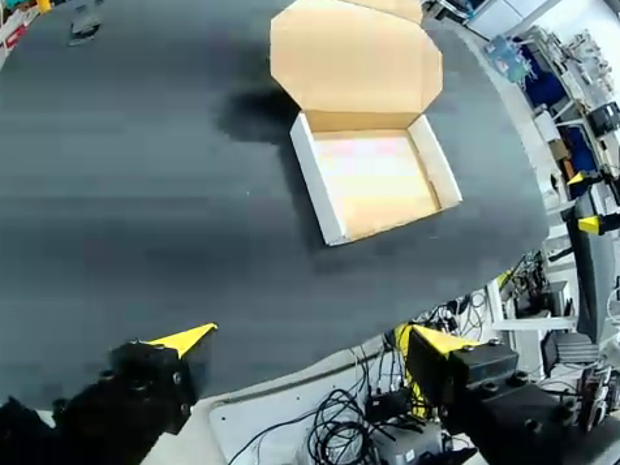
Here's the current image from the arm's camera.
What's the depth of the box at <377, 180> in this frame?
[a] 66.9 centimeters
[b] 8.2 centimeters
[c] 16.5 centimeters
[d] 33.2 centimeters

d

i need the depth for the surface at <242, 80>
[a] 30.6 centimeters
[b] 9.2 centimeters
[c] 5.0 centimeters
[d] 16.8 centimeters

a

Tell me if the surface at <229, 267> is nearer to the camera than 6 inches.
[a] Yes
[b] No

b

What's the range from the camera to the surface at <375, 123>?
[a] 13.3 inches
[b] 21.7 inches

a

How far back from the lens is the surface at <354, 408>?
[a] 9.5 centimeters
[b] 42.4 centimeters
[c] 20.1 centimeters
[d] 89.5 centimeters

d

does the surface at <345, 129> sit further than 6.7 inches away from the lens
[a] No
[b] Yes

b

